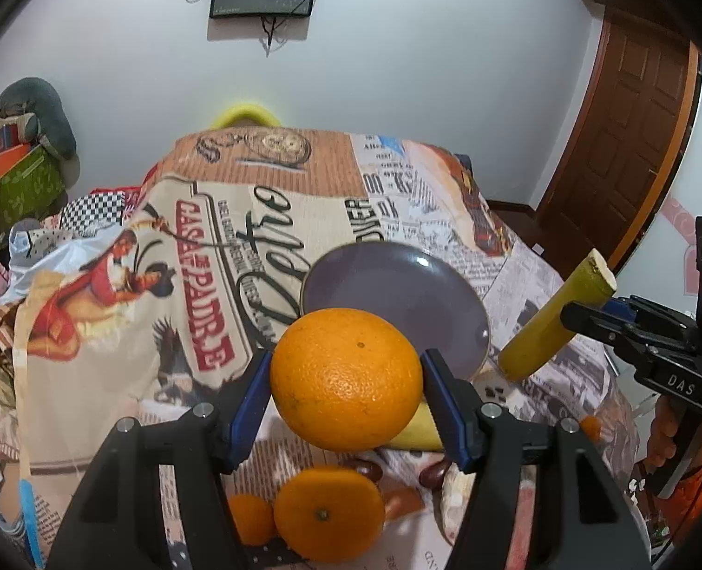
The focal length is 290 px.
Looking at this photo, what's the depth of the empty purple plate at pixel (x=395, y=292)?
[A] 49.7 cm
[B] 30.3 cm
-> [B] 30.3 cm
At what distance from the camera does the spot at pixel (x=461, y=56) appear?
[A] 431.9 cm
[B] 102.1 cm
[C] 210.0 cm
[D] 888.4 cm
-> [B] 102.1 cm
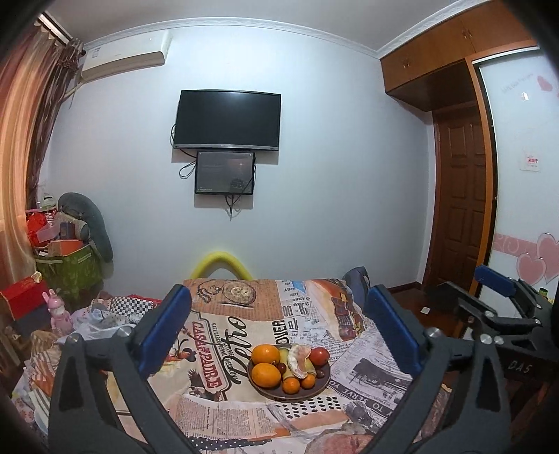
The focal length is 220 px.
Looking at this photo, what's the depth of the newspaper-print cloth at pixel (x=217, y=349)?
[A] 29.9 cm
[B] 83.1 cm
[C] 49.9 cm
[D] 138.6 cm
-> [C] 49.9 cm
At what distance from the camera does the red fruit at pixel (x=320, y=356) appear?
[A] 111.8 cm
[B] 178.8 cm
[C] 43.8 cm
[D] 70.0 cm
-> [C] 43.8 cm
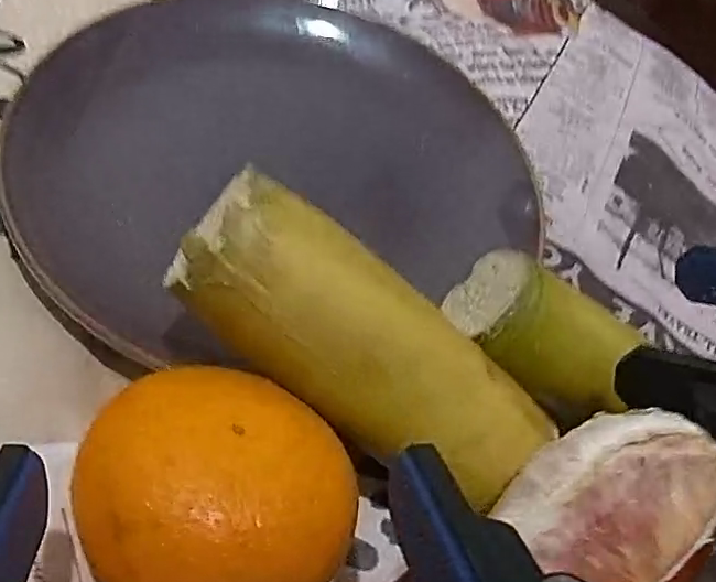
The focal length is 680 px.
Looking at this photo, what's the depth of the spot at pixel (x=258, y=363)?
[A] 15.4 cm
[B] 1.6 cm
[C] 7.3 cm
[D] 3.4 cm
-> [A] 15.4 cm
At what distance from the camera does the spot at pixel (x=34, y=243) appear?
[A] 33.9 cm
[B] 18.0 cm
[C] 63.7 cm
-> [B] 18.0 cm
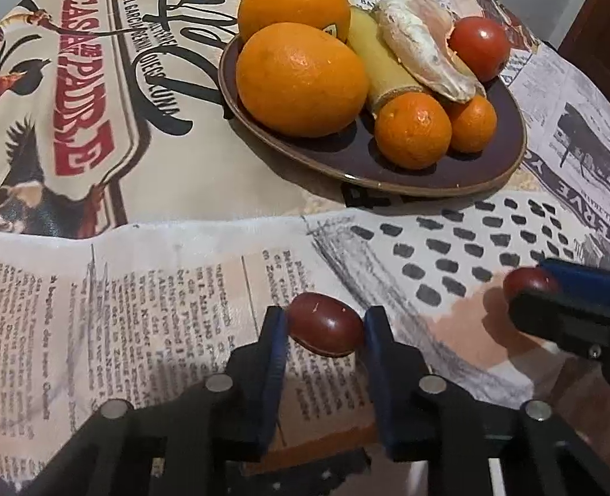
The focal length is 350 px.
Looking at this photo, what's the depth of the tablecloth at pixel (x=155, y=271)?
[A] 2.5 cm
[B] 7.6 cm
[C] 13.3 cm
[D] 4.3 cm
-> [C] 13.3 cm
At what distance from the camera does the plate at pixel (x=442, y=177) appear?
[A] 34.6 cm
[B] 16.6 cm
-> [B] 16.6 cm
